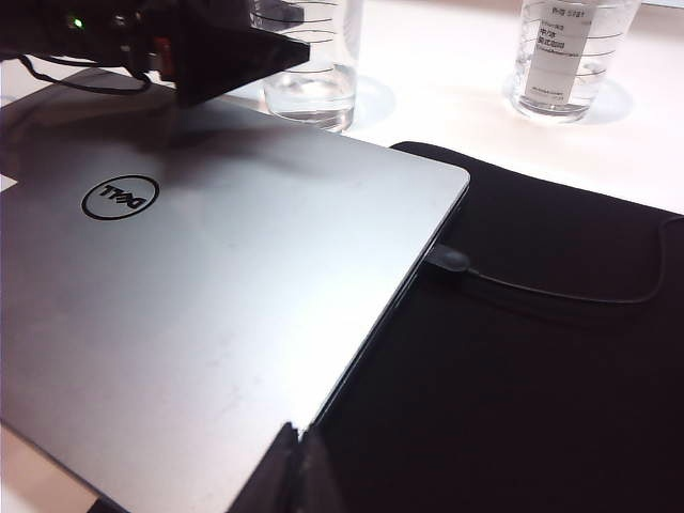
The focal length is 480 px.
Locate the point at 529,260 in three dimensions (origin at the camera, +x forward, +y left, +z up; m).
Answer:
(0.253, -0.094, -0.003)

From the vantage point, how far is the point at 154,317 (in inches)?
8.06

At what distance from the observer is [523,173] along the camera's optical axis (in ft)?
1.051

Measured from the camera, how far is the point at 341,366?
0.616 feet

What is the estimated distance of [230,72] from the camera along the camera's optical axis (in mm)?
287

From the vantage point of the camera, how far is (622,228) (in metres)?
0.272

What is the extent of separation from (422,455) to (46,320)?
0.163 metres

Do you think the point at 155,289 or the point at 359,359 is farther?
the point at 155,289

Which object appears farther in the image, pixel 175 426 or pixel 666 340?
pixel 666 340

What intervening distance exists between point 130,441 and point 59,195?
16.3cm

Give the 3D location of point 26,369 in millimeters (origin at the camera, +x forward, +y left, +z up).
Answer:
(188, 124, -44)

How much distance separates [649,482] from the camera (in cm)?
17.3

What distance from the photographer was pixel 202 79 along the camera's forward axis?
11.24 inches

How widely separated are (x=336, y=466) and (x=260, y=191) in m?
0.150

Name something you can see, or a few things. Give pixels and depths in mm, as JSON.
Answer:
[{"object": "laptop", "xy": [213, 310], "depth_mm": 207}]

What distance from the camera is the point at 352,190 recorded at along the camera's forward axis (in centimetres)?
26.7

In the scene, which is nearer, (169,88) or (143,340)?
(143,340)

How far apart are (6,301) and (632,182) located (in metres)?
0.352
